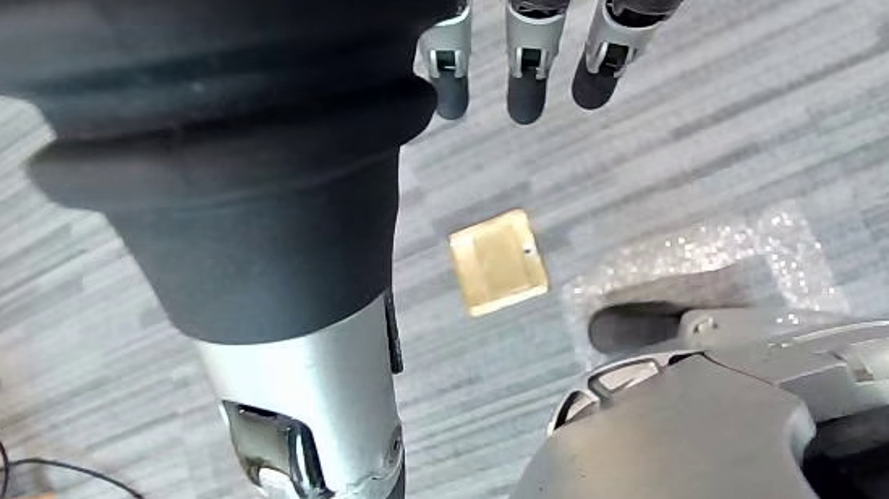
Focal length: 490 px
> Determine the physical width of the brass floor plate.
11 centimetres
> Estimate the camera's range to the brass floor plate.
64 centimetres
